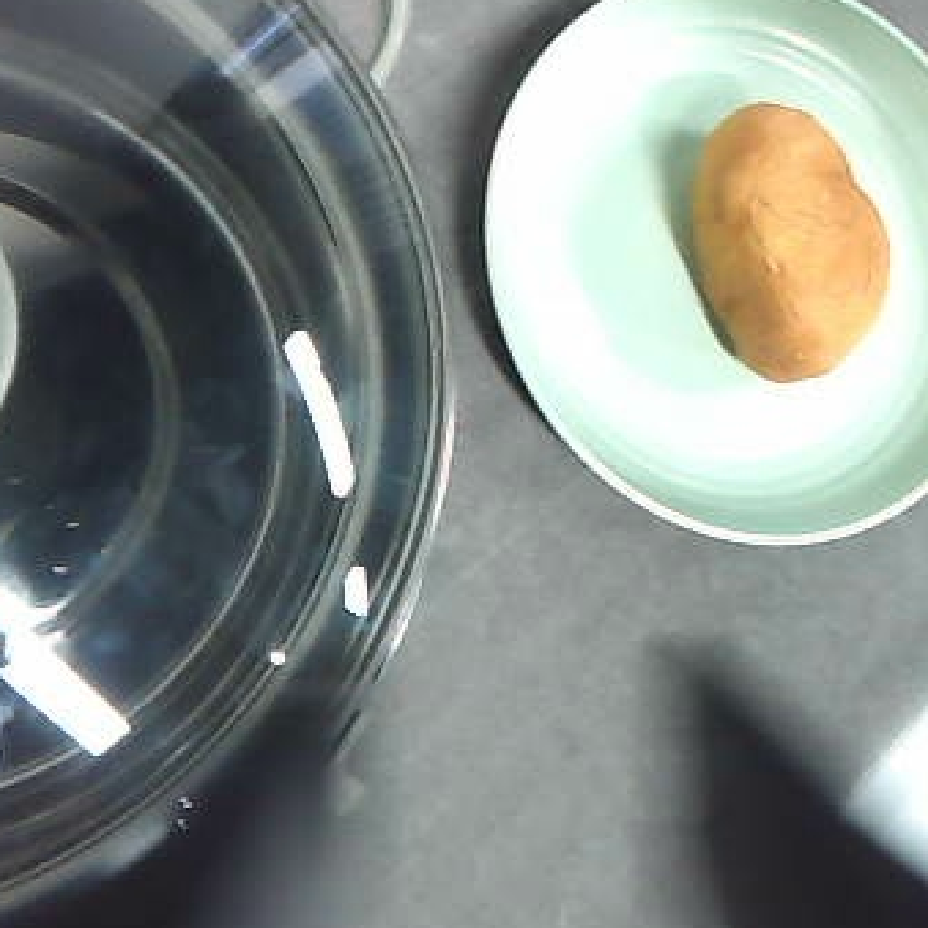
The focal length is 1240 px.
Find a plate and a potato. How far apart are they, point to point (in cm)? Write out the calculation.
Plate: at (743, 458), depth ~ 44.2 cm
Potato: at (789, 242), depth ~ 42.0 cm
Gap across the image ~ 7.6 cm
Depth gap = 44.2 - 42.0 = 2.2 cm
Distance = sqrt(gap across the image**2 + depth gap**2) = sqrt(7.6**2 + 2.2**2) = 7.9 cm
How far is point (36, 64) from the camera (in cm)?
32.3
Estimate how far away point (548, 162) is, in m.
0.435
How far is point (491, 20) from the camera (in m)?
0.439
